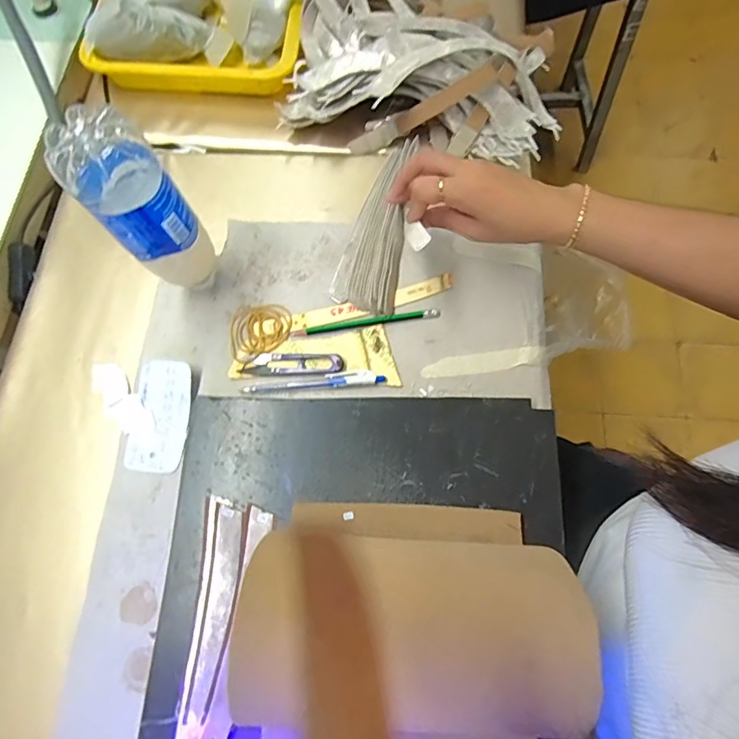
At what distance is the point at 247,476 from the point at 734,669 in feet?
1.047

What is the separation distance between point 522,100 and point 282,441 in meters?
0.485

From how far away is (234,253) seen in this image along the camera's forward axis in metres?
0.520

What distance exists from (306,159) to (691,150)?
4.990ft

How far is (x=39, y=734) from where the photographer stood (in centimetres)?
37.7

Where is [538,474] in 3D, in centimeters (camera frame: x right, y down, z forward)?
(13.5, 8.4, 39.2)

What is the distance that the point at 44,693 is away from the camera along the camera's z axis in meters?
0.389

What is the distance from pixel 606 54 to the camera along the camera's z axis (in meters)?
1.329

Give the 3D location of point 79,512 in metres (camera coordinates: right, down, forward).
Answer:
(-0.259, 0.127, 0.438)

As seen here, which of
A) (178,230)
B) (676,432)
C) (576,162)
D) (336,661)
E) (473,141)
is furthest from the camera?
(576,162)

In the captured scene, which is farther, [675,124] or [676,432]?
[675,124]

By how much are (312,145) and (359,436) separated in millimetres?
363

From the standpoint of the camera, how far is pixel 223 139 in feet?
1.905

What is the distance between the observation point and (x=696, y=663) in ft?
0.708

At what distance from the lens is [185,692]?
13.48 inches

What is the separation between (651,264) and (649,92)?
4.634 ft

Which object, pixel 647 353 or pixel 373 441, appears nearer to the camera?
pixel 373 441

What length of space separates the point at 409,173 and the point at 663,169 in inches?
55.40

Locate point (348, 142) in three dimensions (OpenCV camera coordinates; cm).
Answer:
(-2.4, -26.2, 56.5)

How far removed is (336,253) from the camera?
1.689 ft

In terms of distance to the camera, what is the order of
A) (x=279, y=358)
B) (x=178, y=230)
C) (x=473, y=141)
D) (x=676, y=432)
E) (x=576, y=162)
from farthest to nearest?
(x=576, y=162)
(x=676, y=432)
(x=473, y=141)
(x=279, y=358)
(x=178, y=230)

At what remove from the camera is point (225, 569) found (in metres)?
0.372
